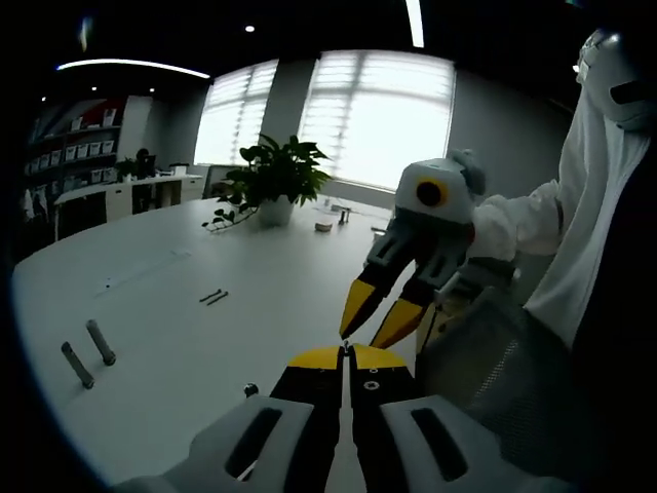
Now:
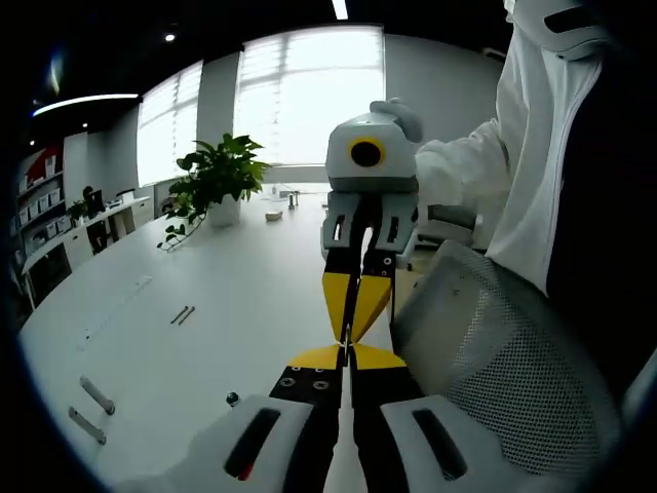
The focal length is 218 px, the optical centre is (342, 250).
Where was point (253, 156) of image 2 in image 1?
[315, 164]
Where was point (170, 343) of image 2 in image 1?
[194, 318]
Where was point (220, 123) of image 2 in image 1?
[286, 124]
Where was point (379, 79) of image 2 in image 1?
[445, 114]
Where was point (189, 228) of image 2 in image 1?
[238, 217]
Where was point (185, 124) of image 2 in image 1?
[251, 117]
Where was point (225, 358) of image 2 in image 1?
[246, 348]
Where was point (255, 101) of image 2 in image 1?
[324, 110]
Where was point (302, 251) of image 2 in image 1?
[345, 266]
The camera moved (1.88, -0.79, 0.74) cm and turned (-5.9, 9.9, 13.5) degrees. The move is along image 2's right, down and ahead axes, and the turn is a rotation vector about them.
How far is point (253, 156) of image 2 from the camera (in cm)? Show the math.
Same point in image 1: (315, 164)
Lens distortion: too large to triangulate
Depth ≈ 72.4 cm
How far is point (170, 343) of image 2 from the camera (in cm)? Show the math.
Same point in image 1: (194, 318)
Lens distortion: too large to triangulate
Depth ≈ 24.2 cm
